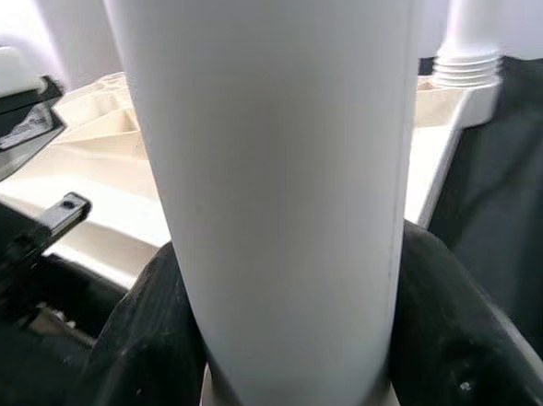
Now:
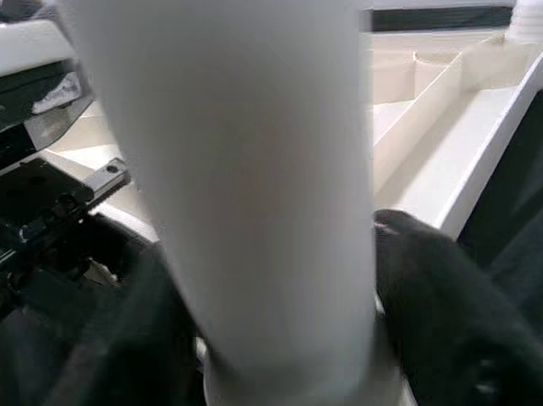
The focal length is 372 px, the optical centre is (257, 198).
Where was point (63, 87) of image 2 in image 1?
[30, 119]
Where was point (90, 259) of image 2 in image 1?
[41, 306]
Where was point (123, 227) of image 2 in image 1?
[82, 268]
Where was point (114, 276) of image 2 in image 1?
[71, 323]
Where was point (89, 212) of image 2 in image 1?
[42, 254]
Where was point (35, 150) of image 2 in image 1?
out of view
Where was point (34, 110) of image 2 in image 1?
[1, 145]
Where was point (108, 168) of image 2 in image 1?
[63, 204]
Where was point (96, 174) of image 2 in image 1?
[49, 212]
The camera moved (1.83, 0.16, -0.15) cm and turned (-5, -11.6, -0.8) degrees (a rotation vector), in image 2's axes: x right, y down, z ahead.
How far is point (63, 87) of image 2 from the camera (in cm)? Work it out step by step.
Same point in image 1: (30, 119)
Lens distortion: small
Without the rotation = (30, 119) rotated by (5, 11.6, 0.8) degrees = (121, 91)
Disparity in x = 121 - 63 = 58 px
Pixels from centre = 121 - 257 = -136 px
Depth = (focal length · move right - pixels from centre · move ahead) / disparity = (372 · 1.83 - (-136) · (-0.15)) / 58 = (680.76 - 20.4) / 58 = 660.36 / 58 = 11.4 cm
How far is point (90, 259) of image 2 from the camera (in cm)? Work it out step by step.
Same point in image 1: (41, 306)
Lens distortion: small
Without the rotation = (41, 306) rotated by (5, 11.6, 0.8) degrees = (134, 262)
Disparity in x = 134 - 90 = 44 px
Pixels from centre = 134 - 257 = -123 px
Depth = (focal length · move right - pixels from centre · move ahead) / disparity = (372 · 1.83 - (-123) · (-0.15)) / 44 = (680.76 - 18.45) / 44 = 662.31 / 44 = 15.1 cm
